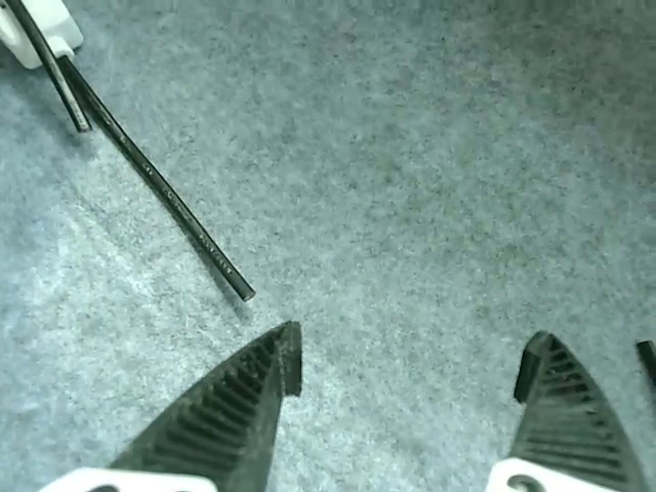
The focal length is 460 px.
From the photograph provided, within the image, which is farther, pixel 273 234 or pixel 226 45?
pixel 226 45

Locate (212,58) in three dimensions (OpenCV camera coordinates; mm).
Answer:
(-57, -83, 206)

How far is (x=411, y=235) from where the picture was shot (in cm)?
18.7

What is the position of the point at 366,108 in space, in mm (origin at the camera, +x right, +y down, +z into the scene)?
(11, -61, 203)

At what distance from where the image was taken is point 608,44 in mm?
222

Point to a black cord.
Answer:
[163, 189]

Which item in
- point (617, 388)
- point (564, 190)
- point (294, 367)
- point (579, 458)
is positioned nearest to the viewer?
point (579, 458)

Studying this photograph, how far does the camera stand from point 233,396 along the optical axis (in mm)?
95

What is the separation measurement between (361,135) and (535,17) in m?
0.108

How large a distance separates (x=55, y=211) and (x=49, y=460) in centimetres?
9.0

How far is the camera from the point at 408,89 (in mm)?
207

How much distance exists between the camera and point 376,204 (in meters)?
0.190

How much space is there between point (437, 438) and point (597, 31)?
203 millimetres

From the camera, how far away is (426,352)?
0.569 ft

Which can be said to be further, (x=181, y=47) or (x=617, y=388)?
(x=181, y=47)

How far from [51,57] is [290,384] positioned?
0.527 ft

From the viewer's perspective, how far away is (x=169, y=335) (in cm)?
17.0

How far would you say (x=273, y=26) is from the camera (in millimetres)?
214
